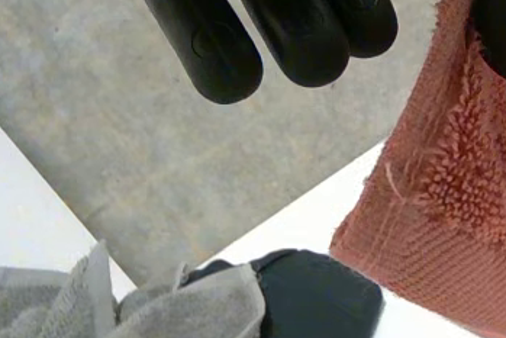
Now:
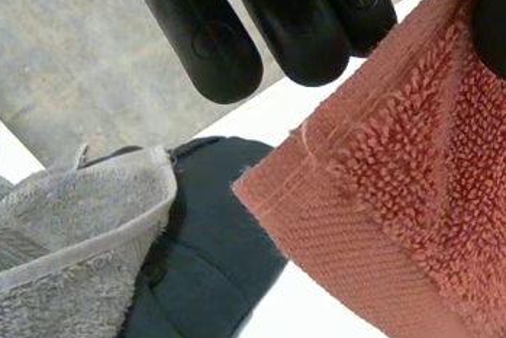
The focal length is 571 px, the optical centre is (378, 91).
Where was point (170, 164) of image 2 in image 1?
[256, 281]
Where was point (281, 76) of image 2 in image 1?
[330, 174]
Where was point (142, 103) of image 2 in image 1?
[204, 201]
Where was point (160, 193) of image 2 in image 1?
[251, 309]
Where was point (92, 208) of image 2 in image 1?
[197, 325]
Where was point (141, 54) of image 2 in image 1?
[204, 157]
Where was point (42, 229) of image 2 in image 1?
out of view
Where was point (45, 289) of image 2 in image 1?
out of view
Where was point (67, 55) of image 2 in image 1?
[140, 160]
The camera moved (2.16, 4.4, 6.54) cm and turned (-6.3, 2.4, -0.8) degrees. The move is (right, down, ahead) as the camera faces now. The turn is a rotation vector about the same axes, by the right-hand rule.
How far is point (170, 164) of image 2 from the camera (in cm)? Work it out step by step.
In image 1: (256, 281)
Lens distortion: small
Corrected for the turn = (256, 281) rotated by (6.3, -2.4, 0.8) degrees = (233, 213)
Parallax in x = 233 - 170 = 63 px
Pixels from centre = 233 - 378 = -145 px
Depth = (focal length × move right - pixels from centre × move ahead) / parallax = (571 × 2.16 - (-145) × 6.54) / 63 = (1233.36 - (-948.3)) / 63 = 2181.66 / 63 = 34.6 cm
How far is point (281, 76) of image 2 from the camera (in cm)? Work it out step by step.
In image 1: (330, 174)
Lens distortion: small
Corrected for the turn = (330, 174) rotated by (6.3, -2.4, 0.8) degrees = (306, 110)
Parallax in y = 110 - 76 = 34 px
Pixels from centre = 110 - 91 = 19 px
Depth = (focal length × move down - pixels from centre × move ahead) / parallax = (571 × 4.4 - 19 × 6.54) / 34 = (2512.4 - 124.26) / 34 = 2388.14 / 34 = 70.2 cm
